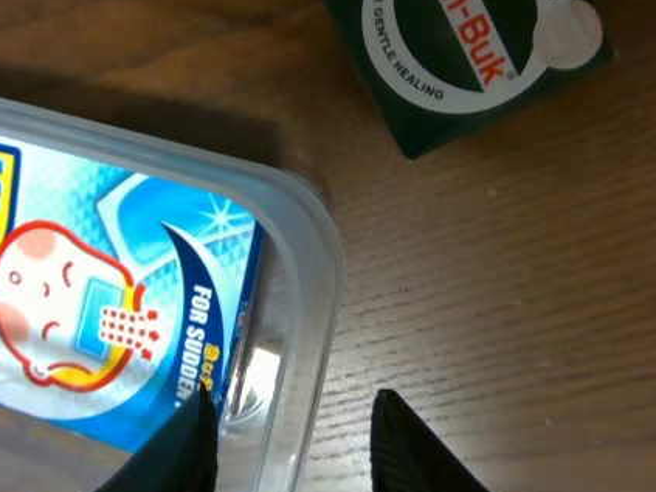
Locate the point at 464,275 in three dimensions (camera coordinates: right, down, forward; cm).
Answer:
(4.8, 1.0, 18.1)

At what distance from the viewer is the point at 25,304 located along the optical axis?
0.550ft

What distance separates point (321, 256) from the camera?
0.184 m

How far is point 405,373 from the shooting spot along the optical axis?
0.191 m

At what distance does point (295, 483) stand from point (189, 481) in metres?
0.149

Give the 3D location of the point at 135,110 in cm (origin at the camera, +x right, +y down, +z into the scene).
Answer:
(-7.2, -5.0, 18.3)

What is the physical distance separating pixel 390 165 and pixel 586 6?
0.233 ft

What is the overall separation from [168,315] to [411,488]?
4.58 inches

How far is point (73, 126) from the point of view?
0.605ft

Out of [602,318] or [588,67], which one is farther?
[602,318]

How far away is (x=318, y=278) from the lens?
186 millimetres

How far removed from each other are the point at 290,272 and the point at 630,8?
136 millimetres

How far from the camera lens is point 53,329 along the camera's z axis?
16.9cm

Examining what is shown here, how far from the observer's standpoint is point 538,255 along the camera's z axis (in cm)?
17.7

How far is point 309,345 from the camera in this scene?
0.631 ft

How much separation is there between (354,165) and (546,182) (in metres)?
0.064

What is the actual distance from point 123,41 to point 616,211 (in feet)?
0.594

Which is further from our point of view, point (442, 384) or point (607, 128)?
point (442, 384)

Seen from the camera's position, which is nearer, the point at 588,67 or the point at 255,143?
the point at 588,67

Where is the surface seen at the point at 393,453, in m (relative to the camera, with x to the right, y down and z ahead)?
(0.010, 0.031, 0.076)

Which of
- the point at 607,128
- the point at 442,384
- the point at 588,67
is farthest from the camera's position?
the point at 442,384

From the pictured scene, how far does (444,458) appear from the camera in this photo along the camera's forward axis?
0.070m

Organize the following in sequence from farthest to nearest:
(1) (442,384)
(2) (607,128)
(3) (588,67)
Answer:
(1) (442,384)
(2) (607,128)
(3) (588,67)
